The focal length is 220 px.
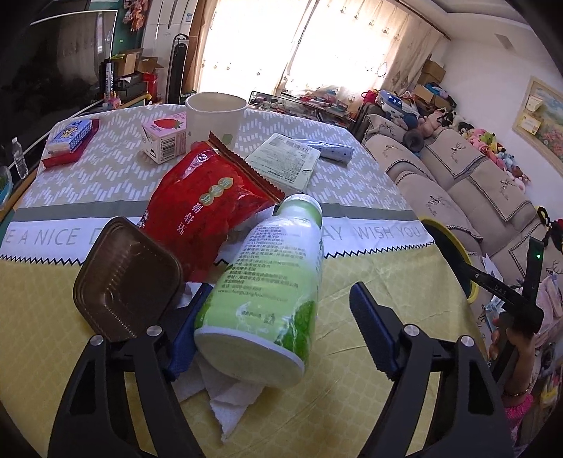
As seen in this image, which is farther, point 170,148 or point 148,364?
point 170,148

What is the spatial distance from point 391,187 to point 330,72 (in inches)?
103.06

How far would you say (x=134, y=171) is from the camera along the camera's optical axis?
0.204 metres

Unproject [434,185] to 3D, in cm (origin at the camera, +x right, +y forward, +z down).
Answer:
(113.3, 125.7, -34.5)

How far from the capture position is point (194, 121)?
0.172m

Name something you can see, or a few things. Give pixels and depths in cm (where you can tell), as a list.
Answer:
- crumpled white tissue [229,402]: 8.7 cm
- green-and-white drink bottle [264,282]: 9.1 cm
- yellow tablecloth [369,282]

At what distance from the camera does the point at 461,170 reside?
1356 mm

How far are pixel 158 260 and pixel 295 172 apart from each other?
0.169m

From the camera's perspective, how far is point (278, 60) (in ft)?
6.589

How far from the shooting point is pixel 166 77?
1.574 metres

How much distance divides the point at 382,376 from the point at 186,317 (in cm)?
15.6

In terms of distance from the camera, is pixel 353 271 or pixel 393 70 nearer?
pixel 353 271

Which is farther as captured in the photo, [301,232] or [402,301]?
[402,301]

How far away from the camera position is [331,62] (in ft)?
6.532

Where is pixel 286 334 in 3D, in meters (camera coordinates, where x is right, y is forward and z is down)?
(0.002, 0.072, 0.037)

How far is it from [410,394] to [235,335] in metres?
0.061

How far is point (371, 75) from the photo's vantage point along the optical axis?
2076mm

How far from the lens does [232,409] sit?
8.6cm
